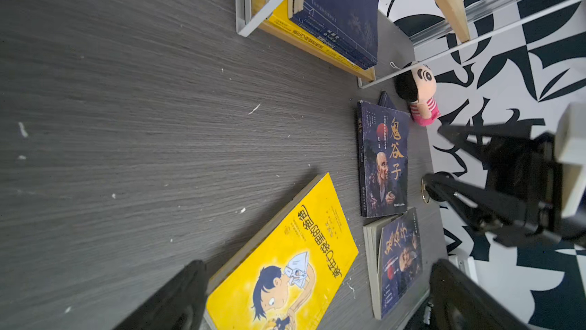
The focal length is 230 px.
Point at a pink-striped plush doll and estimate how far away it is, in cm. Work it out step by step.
Position in the image: (416, 83)
Opposite edges: (409, 71), (431, 123)
Apparent size = √((431 − 409)² + (123 − 71)²) = 56 px
Real size ≈ 16.2 cm
Depth = focal length × real size / apparent size = 230 × 16.2 / 56 = 66.5 cm
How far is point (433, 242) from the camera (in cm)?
67.2
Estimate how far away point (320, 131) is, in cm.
39.0
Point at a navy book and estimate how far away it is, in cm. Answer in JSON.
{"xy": [335, 1], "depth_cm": 33.1}
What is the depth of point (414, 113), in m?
0.684
